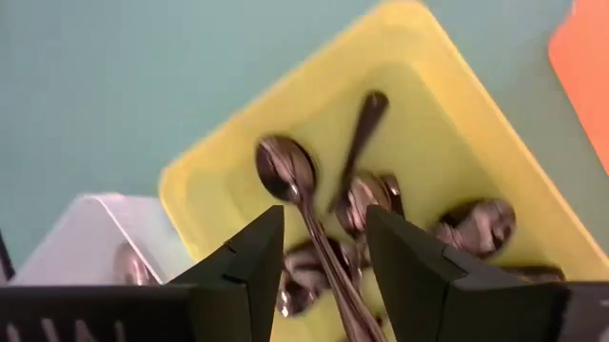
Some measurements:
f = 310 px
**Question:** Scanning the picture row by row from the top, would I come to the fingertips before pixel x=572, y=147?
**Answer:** no

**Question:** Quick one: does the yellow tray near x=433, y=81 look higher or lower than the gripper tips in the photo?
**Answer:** higher

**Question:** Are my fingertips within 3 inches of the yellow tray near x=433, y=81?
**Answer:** no

